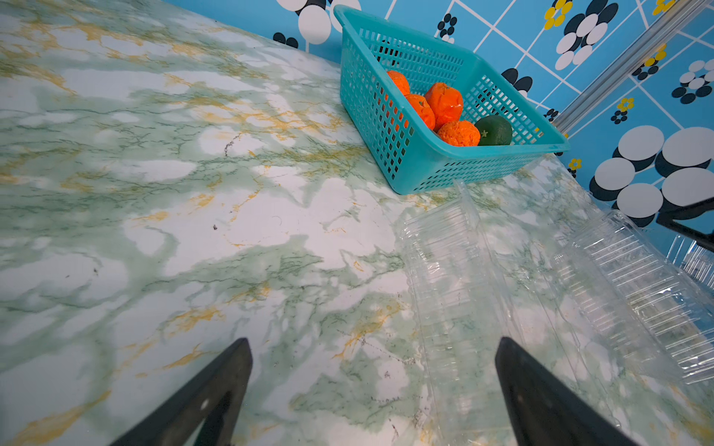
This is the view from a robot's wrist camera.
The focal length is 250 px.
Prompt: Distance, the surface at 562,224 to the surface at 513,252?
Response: approx 0.206 meters

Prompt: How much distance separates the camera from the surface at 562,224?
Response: 0.484 meters, roughly.

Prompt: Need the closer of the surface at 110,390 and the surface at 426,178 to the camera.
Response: The surface at 110,390, it seems.

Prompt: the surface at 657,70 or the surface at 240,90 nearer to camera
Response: The surface at 240,90 is closer to the camera.

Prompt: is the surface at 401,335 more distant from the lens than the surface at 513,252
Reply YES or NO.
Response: NO

